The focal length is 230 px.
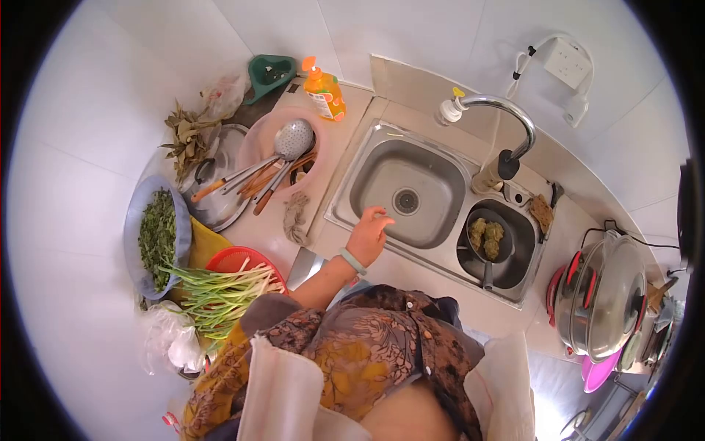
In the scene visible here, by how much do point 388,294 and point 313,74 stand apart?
566 mm

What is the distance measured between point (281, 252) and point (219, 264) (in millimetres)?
228

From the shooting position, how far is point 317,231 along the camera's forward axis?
68.5 centimetres

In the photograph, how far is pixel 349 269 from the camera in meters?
0.43

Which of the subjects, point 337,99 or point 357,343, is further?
point 337,99

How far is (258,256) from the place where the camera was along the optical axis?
0.67 meters

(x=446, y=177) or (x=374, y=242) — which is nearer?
(x=374, y=242)

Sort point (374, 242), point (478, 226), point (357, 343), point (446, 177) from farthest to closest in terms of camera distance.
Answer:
point (446, 177)
point (478, 226)
point (374, 242)
point (357, 343)

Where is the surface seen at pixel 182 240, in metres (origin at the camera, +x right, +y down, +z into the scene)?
(-0.555, 0.083, 0.593)

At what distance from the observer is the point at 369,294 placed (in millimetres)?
470

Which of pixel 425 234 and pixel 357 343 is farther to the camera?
pixel 425 234

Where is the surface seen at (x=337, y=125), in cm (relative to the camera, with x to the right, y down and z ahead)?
(-4.4, -31.3, 74.2)

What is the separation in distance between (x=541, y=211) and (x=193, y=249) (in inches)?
47.96

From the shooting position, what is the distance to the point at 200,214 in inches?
28.39

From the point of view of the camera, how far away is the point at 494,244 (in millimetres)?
629

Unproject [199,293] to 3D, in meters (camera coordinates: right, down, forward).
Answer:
(-0.490, 0.255, 0.582)

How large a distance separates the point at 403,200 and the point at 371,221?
0.41 metres

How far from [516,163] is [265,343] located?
1.869 ft

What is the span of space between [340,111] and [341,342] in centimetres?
64.2

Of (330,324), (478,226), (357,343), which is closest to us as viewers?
(357,343)

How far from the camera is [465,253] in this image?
0.69 m

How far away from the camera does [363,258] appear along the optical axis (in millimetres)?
438

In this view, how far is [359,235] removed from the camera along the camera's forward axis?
443 millimetres
